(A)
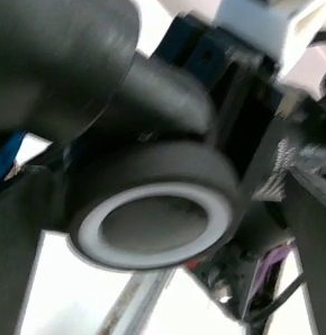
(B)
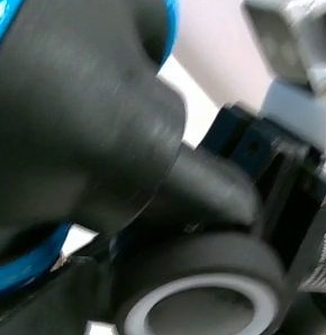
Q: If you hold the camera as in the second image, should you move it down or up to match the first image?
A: down
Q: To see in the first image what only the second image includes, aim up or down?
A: up
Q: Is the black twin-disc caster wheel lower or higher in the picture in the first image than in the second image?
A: higher
